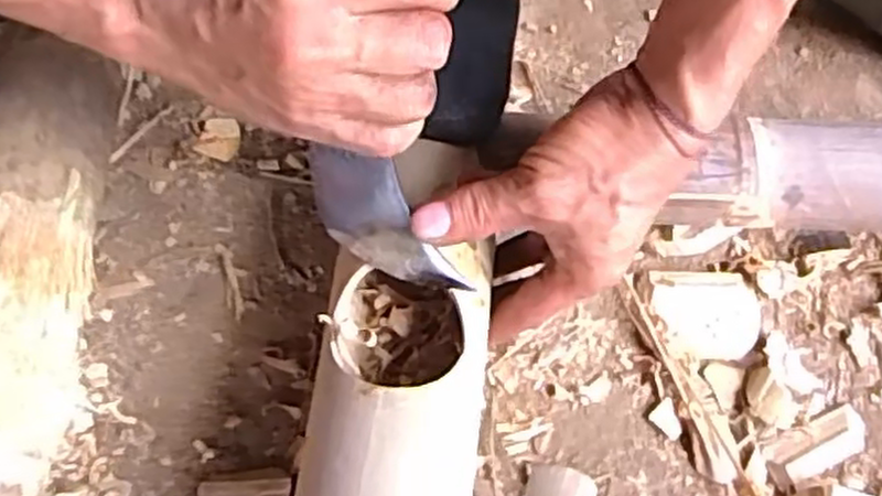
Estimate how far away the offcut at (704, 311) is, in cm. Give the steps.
Endpoints: (650, 311), (762, 311)
Physical size ~ 6.0 cm
Size in the image = 762 - 650 = 112 px
Focal length ~ 850 px
Distance from the camera = focal length * physical size / size in the image = 850 * 6.0 / 112 = 45.5 cm
